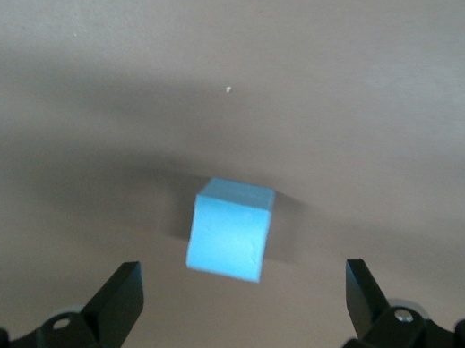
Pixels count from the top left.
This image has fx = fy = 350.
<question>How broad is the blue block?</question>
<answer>roughly 2.4 inches</answer>
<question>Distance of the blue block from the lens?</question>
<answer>10.7 inches, roughly.</answer>
